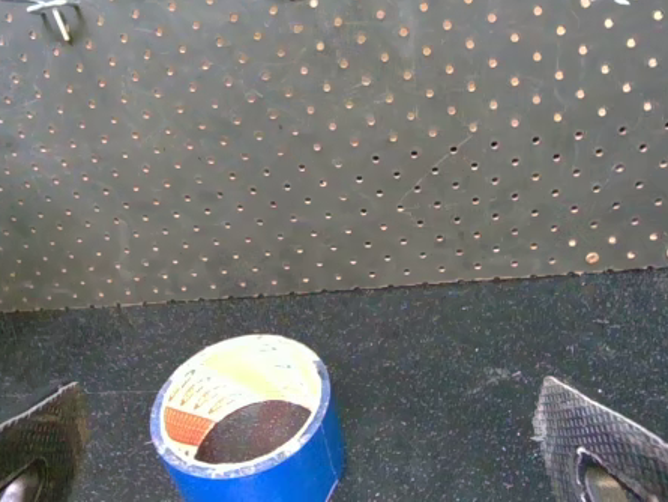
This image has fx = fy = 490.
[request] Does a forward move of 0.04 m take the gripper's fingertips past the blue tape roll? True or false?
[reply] False.
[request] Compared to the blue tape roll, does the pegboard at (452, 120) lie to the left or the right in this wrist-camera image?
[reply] right
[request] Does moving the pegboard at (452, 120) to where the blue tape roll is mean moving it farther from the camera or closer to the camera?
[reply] closer
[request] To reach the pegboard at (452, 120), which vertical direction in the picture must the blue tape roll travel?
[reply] up
